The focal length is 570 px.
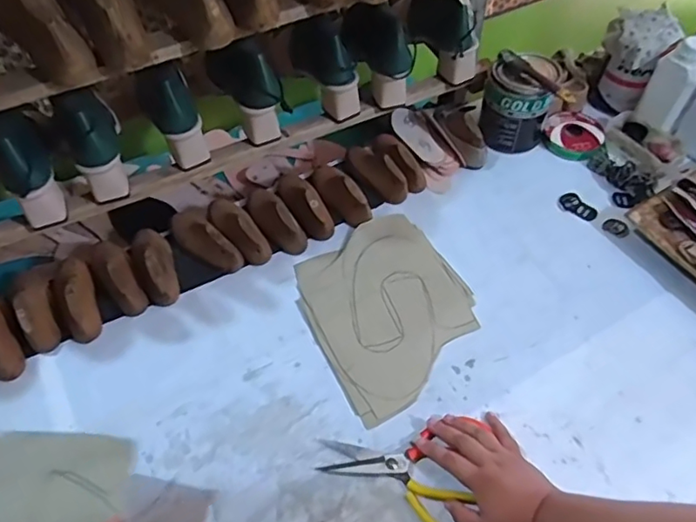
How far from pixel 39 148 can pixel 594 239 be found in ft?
2.592

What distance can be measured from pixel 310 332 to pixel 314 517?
0.234 meters

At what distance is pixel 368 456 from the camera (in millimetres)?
673

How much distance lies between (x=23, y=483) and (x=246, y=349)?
284 millimetres

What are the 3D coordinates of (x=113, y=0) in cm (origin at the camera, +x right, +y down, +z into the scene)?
(-23.9, -26.6, 58.5)

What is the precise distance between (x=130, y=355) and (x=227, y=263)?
0.178 m

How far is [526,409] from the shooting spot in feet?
2.326

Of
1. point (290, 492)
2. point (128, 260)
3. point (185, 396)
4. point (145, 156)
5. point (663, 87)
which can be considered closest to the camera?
point (290, 492)

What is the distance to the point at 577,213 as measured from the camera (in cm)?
88.9

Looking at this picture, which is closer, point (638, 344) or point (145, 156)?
point (638, 344)

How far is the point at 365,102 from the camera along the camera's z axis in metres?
0.884

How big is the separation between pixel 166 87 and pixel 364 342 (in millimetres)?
411

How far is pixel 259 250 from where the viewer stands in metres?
0.821

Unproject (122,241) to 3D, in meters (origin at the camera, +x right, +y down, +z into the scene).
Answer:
(-0.413, -0.035, 1.048)

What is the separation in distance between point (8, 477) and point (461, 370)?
0.528 m

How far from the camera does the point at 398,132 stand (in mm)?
970

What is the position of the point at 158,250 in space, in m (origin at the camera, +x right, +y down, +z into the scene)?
(-0.267, -0.015, 0.804)

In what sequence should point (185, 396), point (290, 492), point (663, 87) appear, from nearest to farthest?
point (290, 492) → point (185, 396) → point (663, 87)

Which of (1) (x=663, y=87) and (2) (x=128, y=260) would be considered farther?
(1) (x=663, y=87)

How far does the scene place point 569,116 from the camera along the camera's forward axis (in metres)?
0.991

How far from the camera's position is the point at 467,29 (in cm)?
83.0

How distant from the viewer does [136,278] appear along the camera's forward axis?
0.805 meters

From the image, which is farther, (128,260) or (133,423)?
(128,260)
